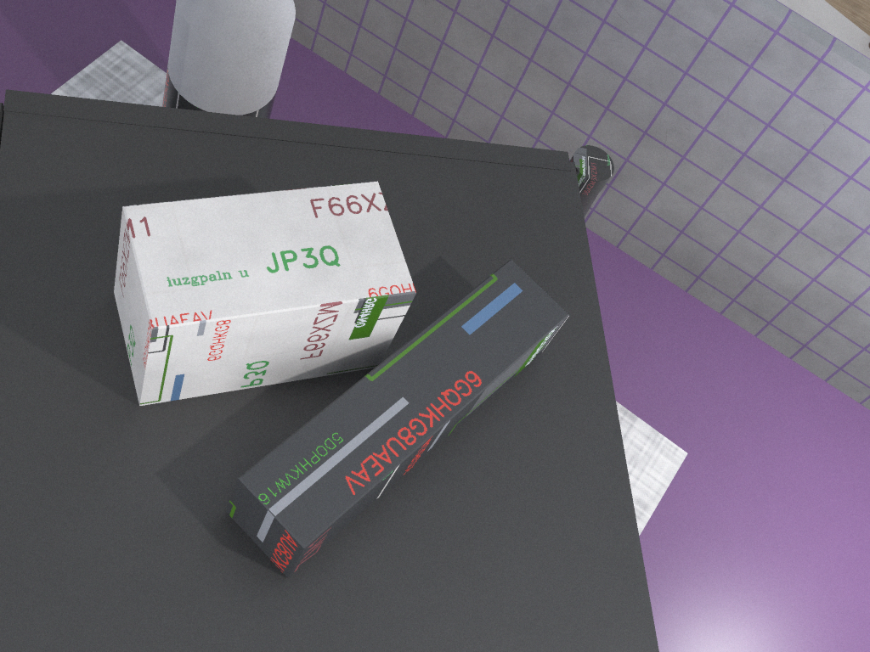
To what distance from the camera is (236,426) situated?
0.58 meters

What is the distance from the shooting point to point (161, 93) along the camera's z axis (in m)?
1.13

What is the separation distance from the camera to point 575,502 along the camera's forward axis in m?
0.61

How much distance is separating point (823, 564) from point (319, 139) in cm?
65.8

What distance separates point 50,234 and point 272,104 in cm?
40.3

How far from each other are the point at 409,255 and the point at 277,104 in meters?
0.55

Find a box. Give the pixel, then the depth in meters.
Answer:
(392, 418), 0.555 meters

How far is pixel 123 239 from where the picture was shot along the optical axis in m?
0.54

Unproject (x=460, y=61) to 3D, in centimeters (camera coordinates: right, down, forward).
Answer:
(2.8, -29.1, 132.1)

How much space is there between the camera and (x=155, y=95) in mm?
1125

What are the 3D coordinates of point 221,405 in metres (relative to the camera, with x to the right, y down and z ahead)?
(-0.103, 0.038, 0.580)

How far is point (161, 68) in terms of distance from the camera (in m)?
1.14

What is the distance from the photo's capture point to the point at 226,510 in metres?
0.55

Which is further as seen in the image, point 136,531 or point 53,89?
point 53,89

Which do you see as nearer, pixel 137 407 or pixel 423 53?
pixel 137 407

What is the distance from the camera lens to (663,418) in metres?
1.11

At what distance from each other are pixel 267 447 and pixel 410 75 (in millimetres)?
871

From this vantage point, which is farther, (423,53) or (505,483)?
(423,53)
